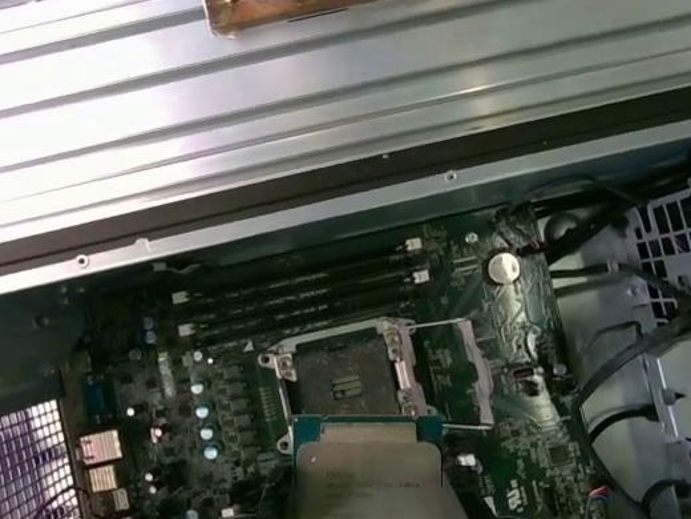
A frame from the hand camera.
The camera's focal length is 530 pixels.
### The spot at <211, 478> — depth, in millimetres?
The spot at <211, 478> sits about 326 millimetres away.

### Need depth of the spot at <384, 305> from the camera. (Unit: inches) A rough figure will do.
The camera is 13 inches from the spot at <384, 305>.

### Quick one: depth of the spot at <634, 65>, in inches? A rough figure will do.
I'd estimate 15 inches.

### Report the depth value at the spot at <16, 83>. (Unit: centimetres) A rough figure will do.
About 37 centimetres.

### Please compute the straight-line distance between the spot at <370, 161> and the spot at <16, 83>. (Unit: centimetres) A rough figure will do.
Estimated: 31 centimetres.

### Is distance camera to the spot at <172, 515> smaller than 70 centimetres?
yes

